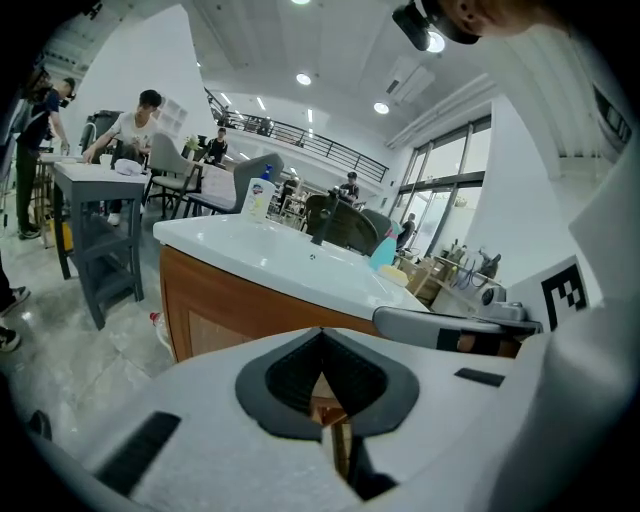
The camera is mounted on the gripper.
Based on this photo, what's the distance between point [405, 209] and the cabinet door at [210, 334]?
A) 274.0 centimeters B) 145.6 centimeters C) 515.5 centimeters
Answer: C
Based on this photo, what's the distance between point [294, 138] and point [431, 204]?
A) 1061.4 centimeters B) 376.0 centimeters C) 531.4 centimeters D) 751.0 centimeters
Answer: C
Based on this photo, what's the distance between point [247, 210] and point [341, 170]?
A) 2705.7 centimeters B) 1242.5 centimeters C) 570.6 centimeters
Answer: C
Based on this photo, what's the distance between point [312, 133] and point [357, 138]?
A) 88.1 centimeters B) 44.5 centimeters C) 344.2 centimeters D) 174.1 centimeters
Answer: D
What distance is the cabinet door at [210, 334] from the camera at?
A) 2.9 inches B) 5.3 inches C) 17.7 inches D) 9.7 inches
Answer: D
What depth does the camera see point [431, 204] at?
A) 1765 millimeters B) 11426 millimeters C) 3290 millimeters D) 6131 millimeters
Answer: C
